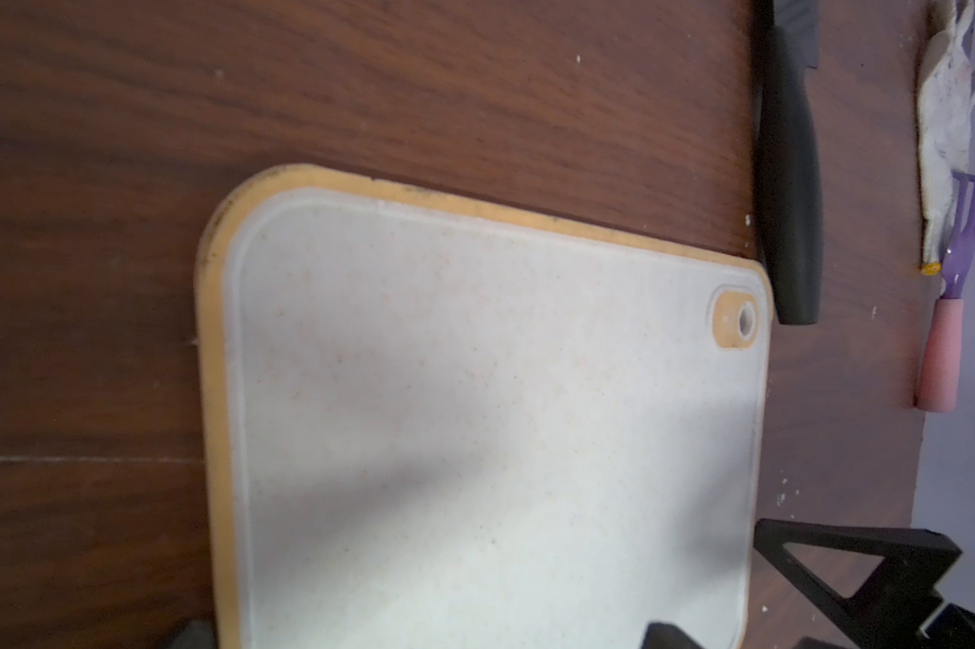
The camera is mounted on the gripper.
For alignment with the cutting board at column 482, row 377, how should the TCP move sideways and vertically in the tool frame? Right by 0.017 m, up by 0.031 m.
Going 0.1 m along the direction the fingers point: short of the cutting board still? No.
